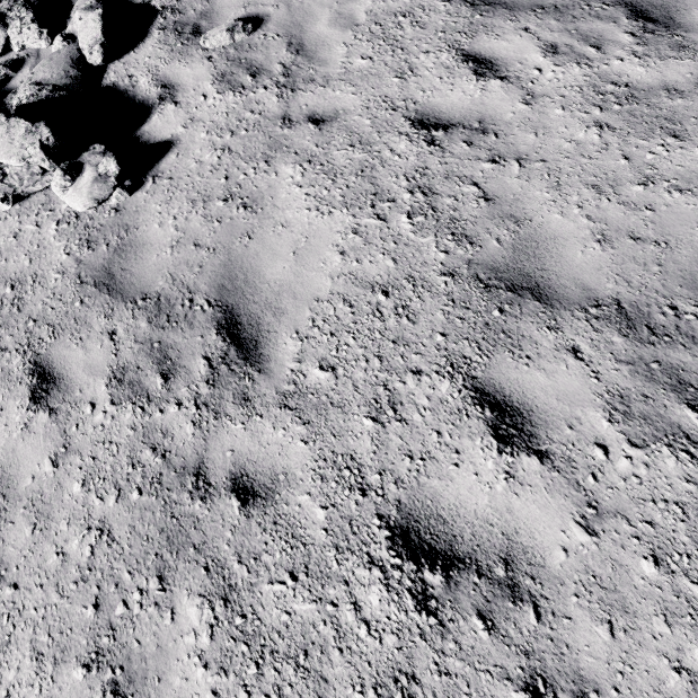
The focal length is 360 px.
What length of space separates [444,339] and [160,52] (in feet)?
19.5

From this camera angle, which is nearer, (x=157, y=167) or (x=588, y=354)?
(x=588, y=354)

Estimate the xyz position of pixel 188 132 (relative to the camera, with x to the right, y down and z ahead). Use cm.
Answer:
(-206, -278, 463)

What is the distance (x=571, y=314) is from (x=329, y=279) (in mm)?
2052

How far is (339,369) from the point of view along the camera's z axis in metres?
3.02

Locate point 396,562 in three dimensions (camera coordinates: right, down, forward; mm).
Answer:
(314, 1412, 2399)

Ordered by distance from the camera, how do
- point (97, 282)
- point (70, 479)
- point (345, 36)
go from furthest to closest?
point (345, 36), point (97, 282), point (70, 479)

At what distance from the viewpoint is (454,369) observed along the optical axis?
111 inches

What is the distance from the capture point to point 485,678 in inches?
82.2

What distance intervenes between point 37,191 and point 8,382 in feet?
8.61

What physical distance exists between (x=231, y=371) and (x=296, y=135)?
9.77 feet

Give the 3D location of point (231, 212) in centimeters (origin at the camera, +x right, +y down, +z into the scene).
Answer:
(-129, -151, 397)

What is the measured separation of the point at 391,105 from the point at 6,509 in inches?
218

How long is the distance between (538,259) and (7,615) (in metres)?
5.04

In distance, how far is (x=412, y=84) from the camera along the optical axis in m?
4.31

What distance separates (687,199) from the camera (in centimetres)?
311

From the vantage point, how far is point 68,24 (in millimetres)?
5727

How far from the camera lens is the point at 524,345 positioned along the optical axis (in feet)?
9.23

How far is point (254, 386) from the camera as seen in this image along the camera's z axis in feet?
10.2

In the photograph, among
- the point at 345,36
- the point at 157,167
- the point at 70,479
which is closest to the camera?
the point at 70,479

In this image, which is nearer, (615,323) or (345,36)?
(615,323)

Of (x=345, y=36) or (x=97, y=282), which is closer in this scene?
(x=97, y=282)

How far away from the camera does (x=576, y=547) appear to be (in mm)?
2238
